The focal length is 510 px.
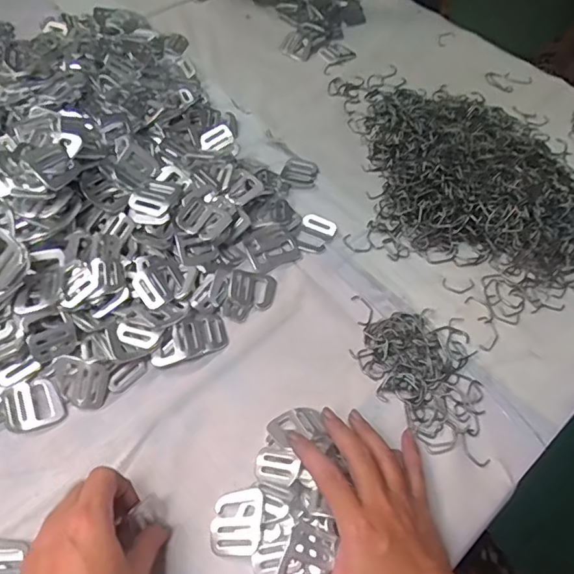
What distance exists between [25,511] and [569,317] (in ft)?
1.677

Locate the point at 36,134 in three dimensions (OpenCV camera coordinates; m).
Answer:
(-0.236, -0.144, 0.484)

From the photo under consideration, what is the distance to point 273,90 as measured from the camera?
26.51 inches

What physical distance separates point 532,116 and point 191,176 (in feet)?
1.456

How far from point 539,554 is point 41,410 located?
130.0cm

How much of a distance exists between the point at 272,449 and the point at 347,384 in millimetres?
90

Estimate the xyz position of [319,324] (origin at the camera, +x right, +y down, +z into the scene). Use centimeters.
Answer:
(3.0, 3.6, 48.7)

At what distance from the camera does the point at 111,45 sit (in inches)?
25.88

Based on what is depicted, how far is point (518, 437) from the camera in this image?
1.420 feet

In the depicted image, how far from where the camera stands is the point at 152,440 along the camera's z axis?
41.4 centimetres

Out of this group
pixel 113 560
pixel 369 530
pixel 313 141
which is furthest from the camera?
pixel 313 141

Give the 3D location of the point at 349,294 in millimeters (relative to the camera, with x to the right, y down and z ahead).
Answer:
(62, 7, 504)

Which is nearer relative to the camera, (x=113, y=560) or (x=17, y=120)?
(x=113, y=560)

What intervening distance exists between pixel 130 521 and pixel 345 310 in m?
0.258

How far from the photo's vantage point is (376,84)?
68.8 centimetres

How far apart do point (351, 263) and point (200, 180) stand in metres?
0.177

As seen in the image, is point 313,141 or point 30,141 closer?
point 30,141

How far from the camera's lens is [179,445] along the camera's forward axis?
16.29 inches

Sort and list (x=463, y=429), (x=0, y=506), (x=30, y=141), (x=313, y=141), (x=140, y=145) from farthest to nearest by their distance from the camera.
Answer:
1. (x=313, y=141)
2. (x=140, y=145)
3. (x=30, y=141)
4. (x=463, y=429)
5. (x=0, y=506)

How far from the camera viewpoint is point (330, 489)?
0.352 m

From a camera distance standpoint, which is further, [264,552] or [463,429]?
[463,429]

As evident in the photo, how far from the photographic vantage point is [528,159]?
0.581 meters

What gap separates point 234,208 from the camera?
1.708 ft
